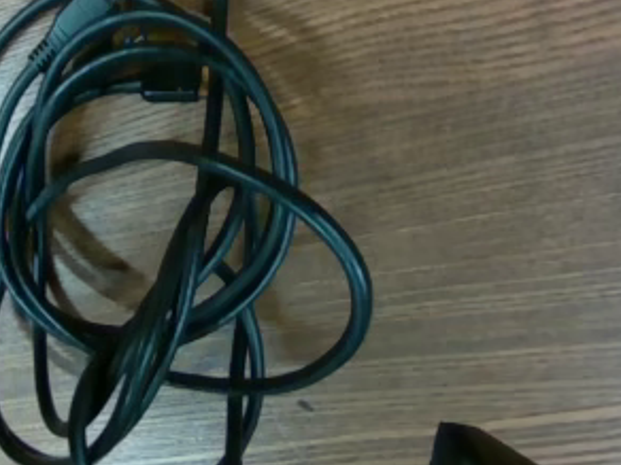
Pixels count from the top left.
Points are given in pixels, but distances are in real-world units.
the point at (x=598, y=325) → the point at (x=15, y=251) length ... 21.2cm
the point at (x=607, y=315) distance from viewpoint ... 25.7cm
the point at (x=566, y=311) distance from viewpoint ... 25.8cm
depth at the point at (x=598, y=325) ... 25.8cm
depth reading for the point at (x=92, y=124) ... 25.9cm
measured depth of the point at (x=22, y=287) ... 25.6cm
